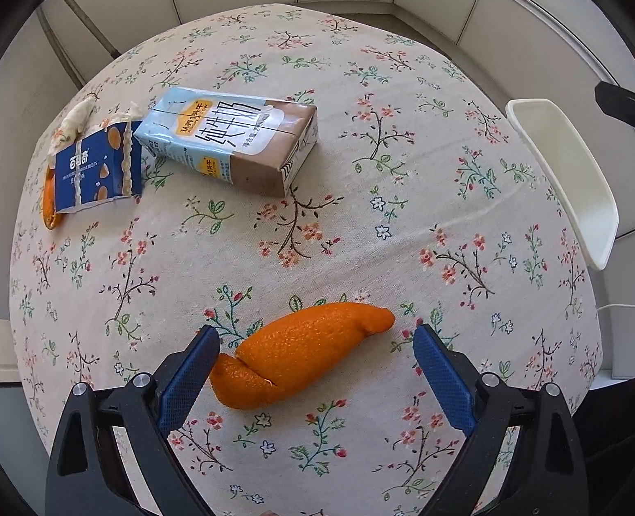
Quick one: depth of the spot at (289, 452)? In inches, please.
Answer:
4.4 in.
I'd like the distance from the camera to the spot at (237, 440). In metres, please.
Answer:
0.111 m.
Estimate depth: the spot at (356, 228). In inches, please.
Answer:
5.6 in.
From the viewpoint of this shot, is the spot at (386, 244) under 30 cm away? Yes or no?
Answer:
Yes.
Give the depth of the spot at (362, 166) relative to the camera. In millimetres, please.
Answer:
152 mm.
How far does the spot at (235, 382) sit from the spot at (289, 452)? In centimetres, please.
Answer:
5.7 cm.
